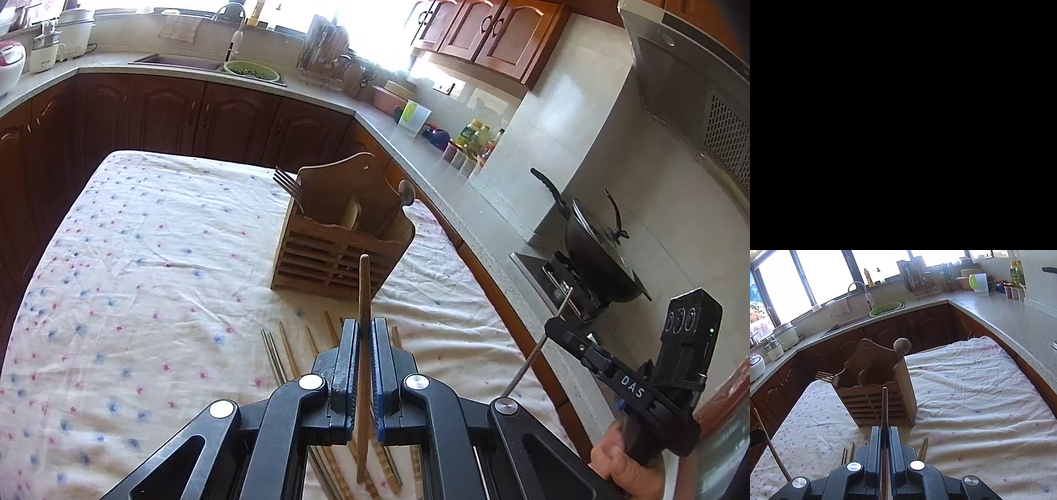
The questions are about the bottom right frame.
Q1. How far into the scene is the metal chopstick located at x=885, y=407, counting from the camera?
A1. 14.1 cm

Q2. Say the depth of the green colander located at x=884, y=309.
A2. 151.2 cm

Q3. Pixel x=840, y=423 — depth?
A3. 43.7 cm

Q4. Figure out whether pixel x=961, y=360 or the floral tablecloth located at x=979, y=407 is nearer the camera.
A4. the floral tablecloth located at x=979, y=407

Q5. Estimate depth: pixel x=915, y=422.
A5. 37.2 cm

Q6. farther from camera: pixel x=876, y=384 or pixel x=939, y=317?
A6. pixel x=939, y=317

Q7. Please report the distance between the lens and pixel x=930, y=283.
A7. 150.1 cm

